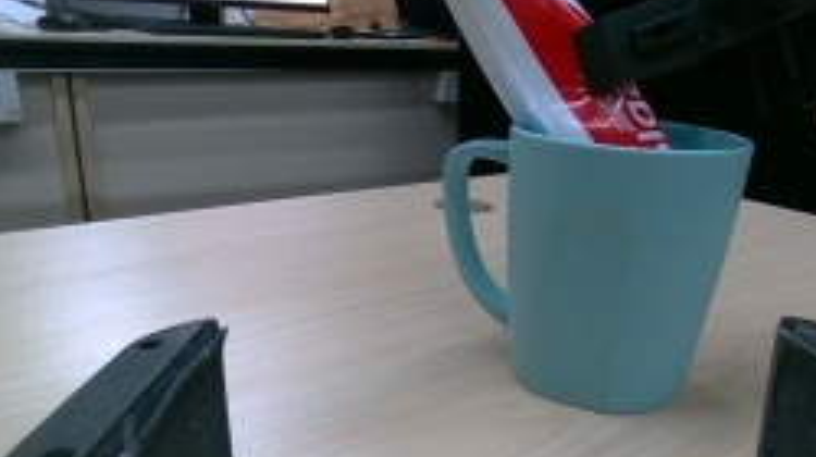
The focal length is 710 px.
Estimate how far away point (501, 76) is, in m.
0.26
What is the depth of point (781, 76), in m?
0.25
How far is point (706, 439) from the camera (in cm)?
25.5
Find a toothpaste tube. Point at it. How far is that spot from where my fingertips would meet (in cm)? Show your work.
Where the fingertips would meet: pixel (485, 361), depth ≈ 11.4 cm
Toothpaste tube: pixel (517, 11), depth ≈ 25.1 cm
Forward = object depth - fingertip depth = 25.1 - 11.4 = 13.7 cm
Right of the fingertips ≈ 2.3 cm
Down from the fingertips ≈ -11.5 cm
Distance = sqrt(forward^2 + right^2 + down^2) = sqrt(13.7^2 + 2.3^2 + (-11.5)^2) = 18.0 cm
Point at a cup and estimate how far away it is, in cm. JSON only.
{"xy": [618, 210], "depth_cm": 23.6}
